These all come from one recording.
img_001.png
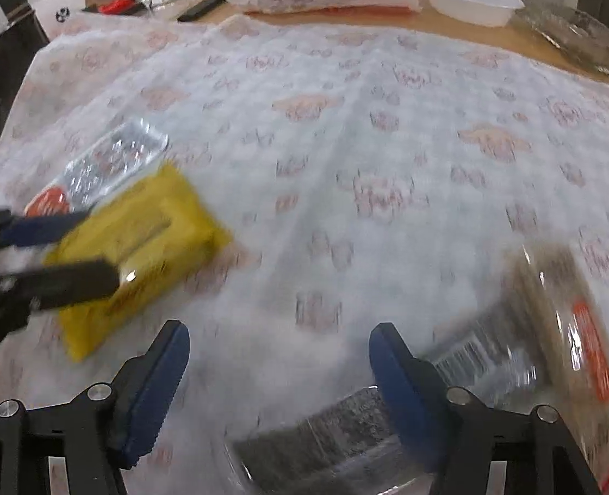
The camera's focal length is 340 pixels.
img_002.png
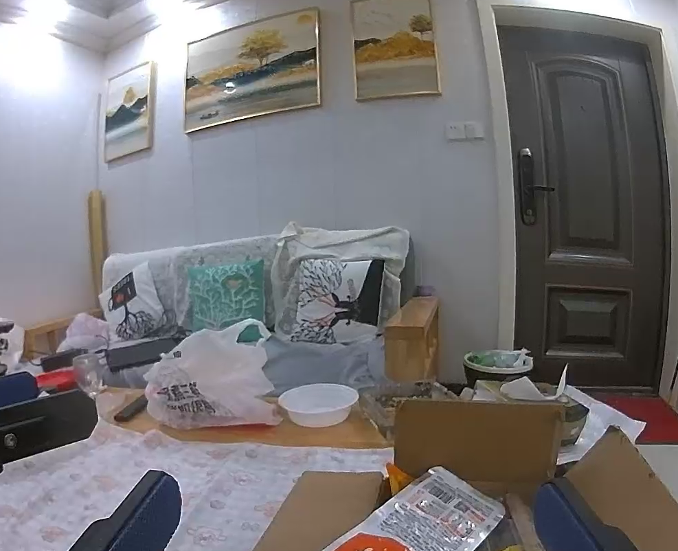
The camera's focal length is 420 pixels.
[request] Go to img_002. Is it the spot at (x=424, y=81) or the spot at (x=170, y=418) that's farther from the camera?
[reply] The spot at (x=424, y=81).
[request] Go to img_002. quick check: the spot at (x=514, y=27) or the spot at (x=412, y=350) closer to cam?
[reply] The spot at (x=412, y=350).
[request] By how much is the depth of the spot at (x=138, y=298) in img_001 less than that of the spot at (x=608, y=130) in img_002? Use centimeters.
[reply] 167.9 cm.
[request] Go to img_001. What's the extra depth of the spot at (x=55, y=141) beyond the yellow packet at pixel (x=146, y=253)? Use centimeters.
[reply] Roughly 9.5 cm.
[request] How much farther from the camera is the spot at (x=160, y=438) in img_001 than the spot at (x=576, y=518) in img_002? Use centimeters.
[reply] 3.7 cm.
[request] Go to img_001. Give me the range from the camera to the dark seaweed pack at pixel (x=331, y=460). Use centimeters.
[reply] Roughly 10.5 cm.
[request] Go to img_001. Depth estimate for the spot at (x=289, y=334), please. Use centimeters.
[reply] Roughly 13.4 cm.
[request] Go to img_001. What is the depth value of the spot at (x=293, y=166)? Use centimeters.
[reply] Roughly 18.7 cm.
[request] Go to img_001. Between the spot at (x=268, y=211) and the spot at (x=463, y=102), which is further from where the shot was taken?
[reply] The spot at (x=463, y=102).
